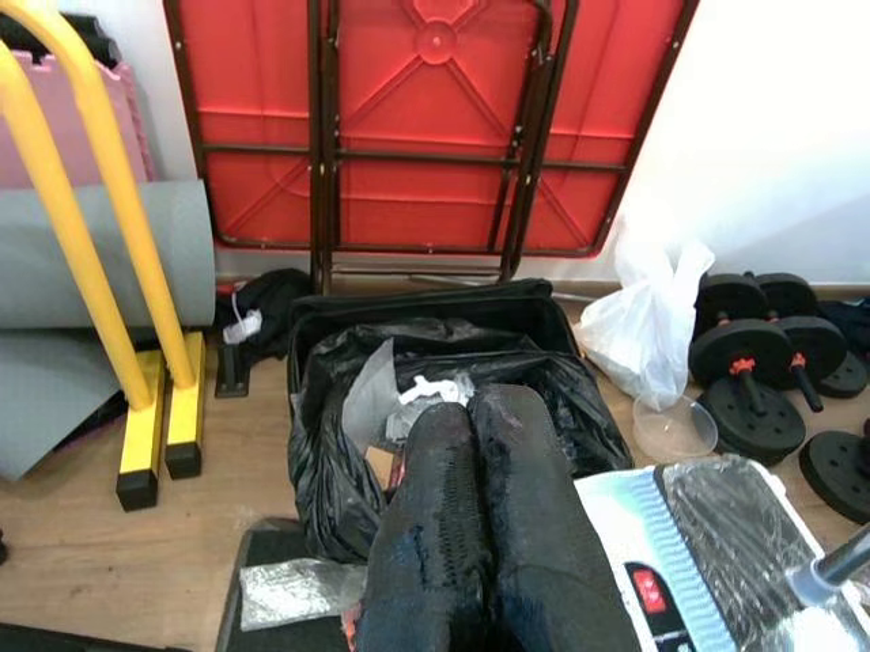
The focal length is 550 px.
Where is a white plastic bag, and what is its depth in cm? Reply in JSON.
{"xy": [635, 332], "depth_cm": 122.4}
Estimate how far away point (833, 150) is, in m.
1.282
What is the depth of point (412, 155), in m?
1.056
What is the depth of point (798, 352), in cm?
123.4
